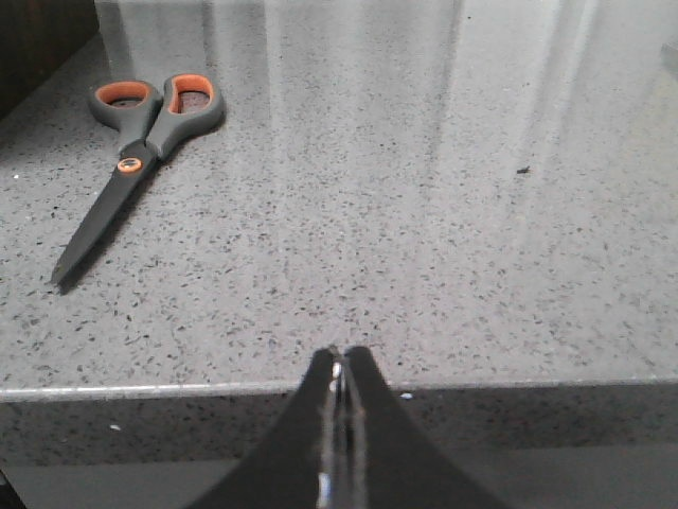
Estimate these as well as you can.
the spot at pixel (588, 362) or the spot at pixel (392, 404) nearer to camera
the spot at pixel (392, 404)
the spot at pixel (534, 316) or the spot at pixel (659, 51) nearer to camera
the spot at pixel (534, 316)
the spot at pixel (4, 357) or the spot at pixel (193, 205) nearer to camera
the spot at pixel (4, 357)
